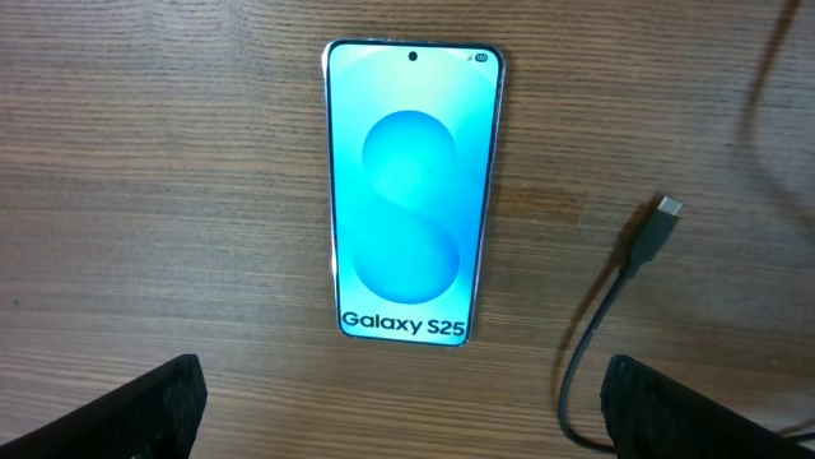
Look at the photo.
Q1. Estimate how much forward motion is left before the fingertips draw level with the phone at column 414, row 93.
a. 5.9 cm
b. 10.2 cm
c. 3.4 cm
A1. b

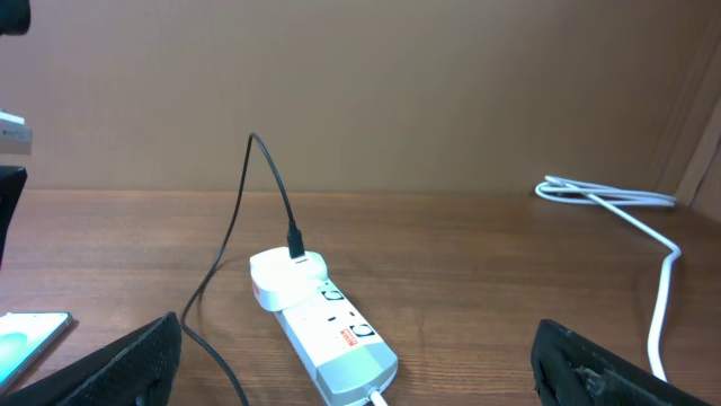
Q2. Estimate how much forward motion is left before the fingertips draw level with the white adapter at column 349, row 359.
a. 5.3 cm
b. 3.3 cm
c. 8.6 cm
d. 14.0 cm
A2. d

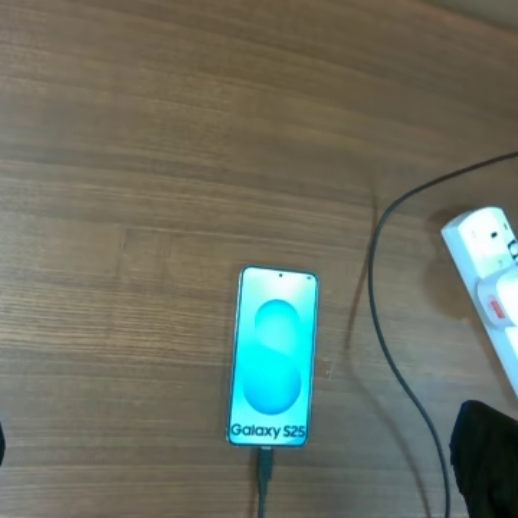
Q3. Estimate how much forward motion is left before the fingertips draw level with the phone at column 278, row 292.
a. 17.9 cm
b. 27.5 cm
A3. b

